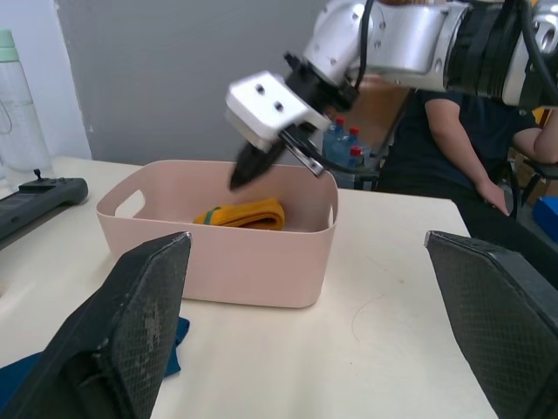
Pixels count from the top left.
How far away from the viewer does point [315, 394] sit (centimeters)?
Depth: 26.3 cm.
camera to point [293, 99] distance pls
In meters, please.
I'd estimate 0.263 m.
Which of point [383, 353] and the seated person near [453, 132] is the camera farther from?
Looks like the seated person near [453, 132].
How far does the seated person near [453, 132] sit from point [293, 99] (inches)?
I'd say 36.4 in.
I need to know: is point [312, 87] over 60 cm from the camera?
No
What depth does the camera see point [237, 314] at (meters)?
Roughly 0.335 m from the viewpoint.
